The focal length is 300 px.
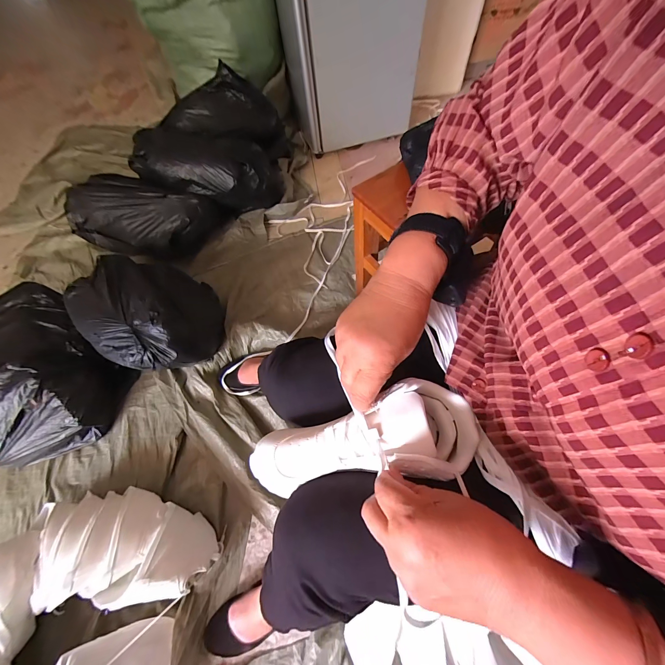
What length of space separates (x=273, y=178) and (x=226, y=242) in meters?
0.289

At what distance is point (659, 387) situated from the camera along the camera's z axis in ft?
0.476

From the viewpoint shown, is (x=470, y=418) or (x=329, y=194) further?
(x=329, y=194)

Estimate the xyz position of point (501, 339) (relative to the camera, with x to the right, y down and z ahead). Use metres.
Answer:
(0.171, 0.007, 0.298)

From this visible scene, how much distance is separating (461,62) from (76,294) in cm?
192.1

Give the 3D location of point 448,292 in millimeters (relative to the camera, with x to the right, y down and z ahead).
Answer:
(126, -43, 322)

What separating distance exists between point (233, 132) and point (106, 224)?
0.586m

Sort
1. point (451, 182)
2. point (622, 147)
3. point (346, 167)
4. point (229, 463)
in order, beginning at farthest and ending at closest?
point (346, 167), point (229, 463), point (451, 182), point (622, 147)

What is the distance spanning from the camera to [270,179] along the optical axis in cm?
102.2

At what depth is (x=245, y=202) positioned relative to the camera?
3.532 ft

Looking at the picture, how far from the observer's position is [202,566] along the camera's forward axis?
59.2 centimetres

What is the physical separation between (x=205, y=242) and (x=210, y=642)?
3.639 feet

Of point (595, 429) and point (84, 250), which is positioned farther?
point (84, 250)

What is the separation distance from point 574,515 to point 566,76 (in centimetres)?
32.2

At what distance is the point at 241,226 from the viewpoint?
1.145m

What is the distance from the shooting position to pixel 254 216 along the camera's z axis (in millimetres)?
1156

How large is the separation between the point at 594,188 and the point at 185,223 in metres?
1.062

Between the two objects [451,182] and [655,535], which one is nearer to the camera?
[655,535]

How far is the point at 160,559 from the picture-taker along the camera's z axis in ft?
1.851

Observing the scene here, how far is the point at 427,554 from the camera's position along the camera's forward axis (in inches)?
7.85

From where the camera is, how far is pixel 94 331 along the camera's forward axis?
702 millimetres

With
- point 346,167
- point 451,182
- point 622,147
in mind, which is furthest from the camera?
point 346,167

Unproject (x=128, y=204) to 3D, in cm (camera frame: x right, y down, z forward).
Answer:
(-67.8, -42.3, 97.8)
